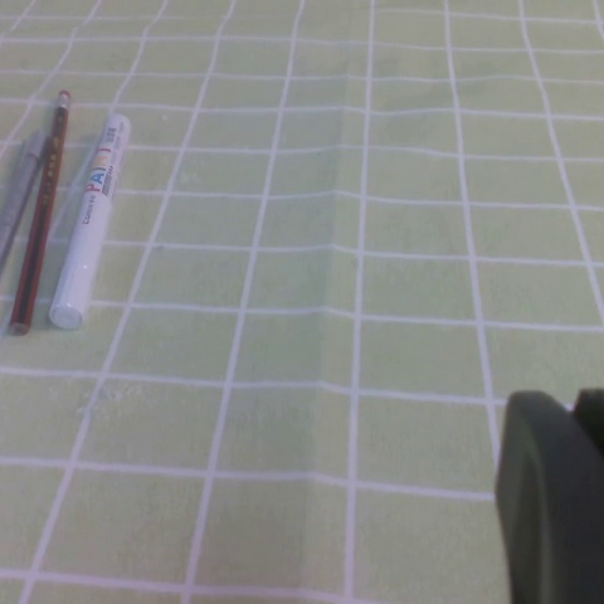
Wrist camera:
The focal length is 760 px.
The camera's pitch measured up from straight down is 46°.
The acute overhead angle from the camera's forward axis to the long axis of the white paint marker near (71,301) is 0°.
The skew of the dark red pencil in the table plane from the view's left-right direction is 83°.
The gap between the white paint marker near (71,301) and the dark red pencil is 1cm.
